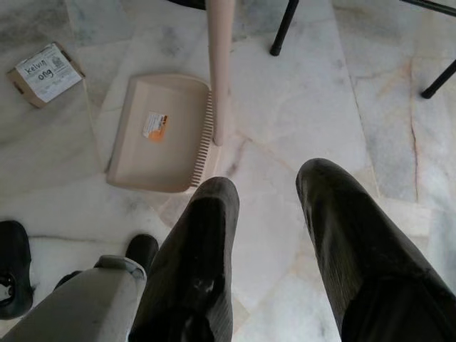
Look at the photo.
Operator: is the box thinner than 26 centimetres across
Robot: yes
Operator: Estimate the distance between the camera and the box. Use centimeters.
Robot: 60.9 centimetres
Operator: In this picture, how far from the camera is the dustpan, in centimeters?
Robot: 64.3 centimetres
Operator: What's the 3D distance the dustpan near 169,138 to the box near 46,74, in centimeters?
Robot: 29.1 centimetres
